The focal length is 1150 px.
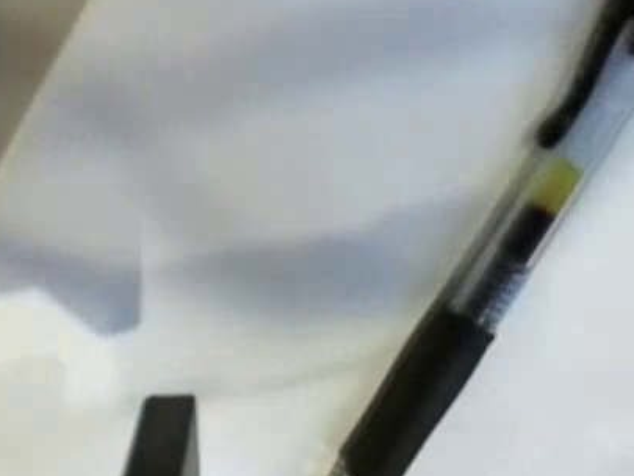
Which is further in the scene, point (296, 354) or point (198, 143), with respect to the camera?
point (296, 354)

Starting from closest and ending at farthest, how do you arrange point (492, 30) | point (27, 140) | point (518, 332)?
point (27, 140), point (492, 30), point (518, 332)

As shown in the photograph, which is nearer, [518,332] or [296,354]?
[296,354]

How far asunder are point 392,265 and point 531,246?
0.089ft

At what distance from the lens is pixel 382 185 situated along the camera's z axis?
19.8cm

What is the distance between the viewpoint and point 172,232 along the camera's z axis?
18.4 centimetres

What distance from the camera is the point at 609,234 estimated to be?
0.753ft

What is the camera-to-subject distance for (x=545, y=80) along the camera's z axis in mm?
205

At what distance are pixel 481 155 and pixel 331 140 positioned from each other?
0.031 m

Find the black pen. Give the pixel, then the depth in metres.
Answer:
[429,381], 0.215 metres

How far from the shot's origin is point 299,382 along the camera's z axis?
210 millimetres

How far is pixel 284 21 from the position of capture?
0.579ft

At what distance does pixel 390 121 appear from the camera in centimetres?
19.3

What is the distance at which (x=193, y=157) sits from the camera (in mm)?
180

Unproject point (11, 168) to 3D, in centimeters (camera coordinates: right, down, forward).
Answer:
(-4.5, -1.0, 16.8)

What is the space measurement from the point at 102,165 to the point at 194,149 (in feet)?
0.049

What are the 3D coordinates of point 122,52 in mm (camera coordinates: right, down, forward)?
(-28, -27, 168)

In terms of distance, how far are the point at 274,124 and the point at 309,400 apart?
57 mm
